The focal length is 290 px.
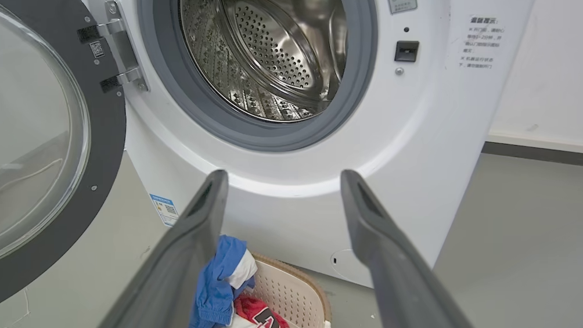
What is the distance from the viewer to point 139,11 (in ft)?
1.310

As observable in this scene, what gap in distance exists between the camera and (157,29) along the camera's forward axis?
41.8 centimetres

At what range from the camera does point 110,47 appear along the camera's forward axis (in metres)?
0.426

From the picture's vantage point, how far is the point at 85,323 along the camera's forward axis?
57.2 centimetres

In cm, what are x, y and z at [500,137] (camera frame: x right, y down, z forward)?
(64.6, -8.1, 89.5)

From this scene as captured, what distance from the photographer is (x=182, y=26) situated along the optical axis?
46.8cm

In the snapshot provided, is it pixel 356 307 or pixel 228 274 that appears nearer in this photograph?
pixel 228 274

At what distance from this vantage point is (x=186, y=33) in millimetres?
480

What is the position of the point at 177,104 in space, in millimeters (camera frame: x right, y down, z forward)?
(-196, -103, 484)

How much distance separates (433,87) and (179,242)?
320 mm

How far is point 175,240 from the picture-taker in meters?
0.079

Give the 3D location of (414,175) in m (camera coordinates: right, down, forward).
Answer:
(0.161, 0.015, 0.383)

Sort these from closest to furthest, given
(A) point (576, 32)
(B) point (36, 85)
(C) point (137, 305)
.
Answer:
(C) point (137, 305) → (B) point (36, 85) → (A) point (576, 32)

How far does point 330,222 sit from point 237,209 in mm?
189

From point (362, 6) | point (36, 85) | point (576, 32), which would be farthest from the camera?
point (576, 32)

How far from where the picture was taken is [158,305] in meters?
0.063

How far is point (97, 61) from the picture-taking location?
40.8 cm

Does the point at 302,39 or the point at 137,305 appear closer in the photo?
the point at 137,305

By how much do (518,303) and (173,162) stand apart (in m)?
0.739

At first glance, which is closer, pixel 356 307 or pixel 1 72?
pixel 1 72

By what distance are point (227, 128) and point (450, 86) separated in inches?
12.91

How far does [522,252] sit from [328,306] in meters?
0.529

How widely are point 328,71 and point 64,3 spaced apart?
0.564 metres
